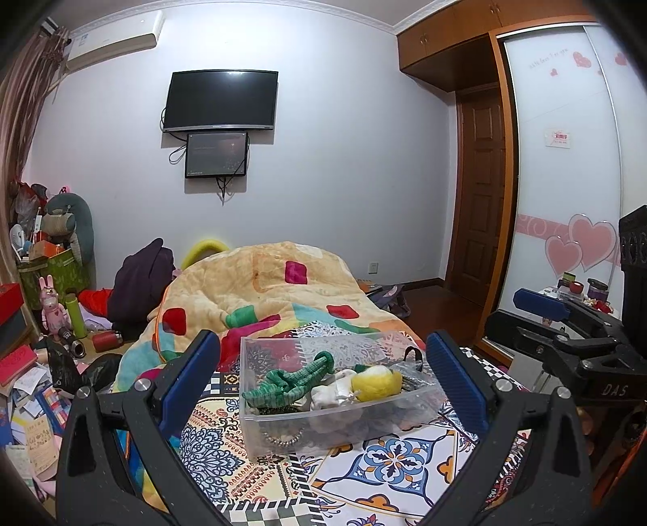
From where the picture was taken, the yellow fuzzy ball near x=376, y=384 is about 8.9 in away.
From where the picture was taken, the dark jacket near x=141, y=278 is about 27.8 in away.
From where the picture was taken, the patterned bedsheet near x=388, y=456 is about 8.4 in away.
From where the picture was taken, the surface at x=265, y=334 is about 19.5 in away.
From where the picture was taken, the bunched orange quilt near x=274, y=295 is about 29.9 in away.
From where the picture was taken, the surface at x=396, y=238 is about 81.3 in away.
